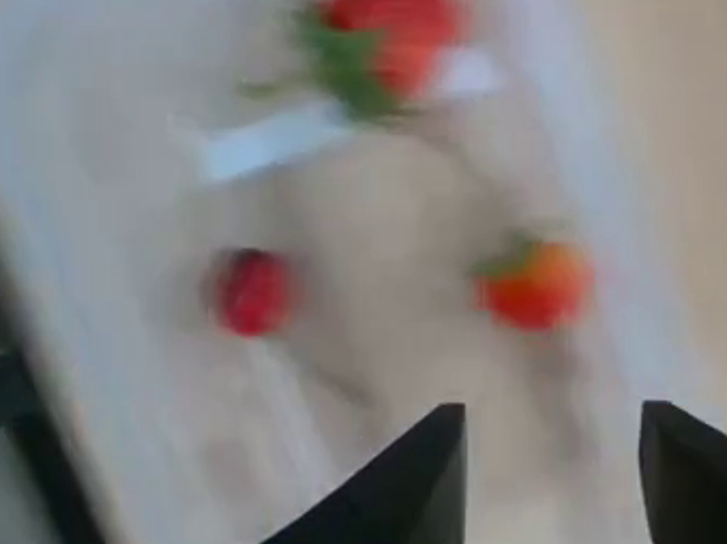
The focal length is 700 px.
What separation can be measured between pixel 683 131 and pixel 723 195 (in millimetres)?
20

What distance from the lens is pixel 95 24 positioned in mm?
218

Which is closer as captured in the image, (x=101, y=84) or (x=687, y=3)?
(x=687, y=3)

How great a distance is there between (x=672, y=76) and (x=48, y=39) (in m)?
0.17

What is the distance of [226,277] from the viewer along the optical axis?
19.7cm

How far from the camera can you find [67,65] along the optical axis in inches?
8.71

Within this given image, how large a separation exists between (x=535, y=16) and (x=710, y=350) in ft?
0.34

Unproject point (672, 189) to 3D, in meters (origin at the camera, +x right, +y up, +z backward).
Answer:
(0.082, 0.022, -0.177)

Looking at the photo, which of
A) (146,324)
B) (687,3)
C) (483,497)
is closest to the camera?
(687,3)

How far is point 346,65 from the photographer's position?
0.17 m

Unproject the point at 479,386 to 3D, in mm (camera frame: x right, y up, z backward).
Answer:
(33, -33, -196)

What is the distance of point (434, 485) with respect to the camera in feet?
0.25

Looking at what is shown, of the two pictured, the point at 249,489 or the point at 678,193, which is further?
the point at 249,489

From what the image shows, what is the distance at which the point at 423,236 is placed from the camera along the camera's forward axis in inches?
7.69

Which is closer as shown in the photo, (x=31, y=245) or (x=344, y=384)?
(x=344, y=384)

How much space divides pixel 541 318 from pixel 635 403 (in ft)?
0.13

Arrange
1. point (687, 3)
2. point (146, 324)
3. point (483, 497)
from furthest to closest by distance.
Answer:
point (146, 324) > point (483, 497) > point (687, 3)

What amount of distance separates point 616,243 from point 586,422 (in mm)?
52

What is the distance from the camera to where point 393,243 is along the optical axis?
198 millimetres

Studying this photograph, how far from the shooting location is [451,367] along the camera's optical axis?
197 millimetres

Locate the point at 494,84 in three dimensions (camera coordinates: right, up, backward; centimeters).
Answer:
(3.6, 5.0, -18.8)

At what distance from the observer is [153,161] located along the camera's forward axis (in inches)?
8.47
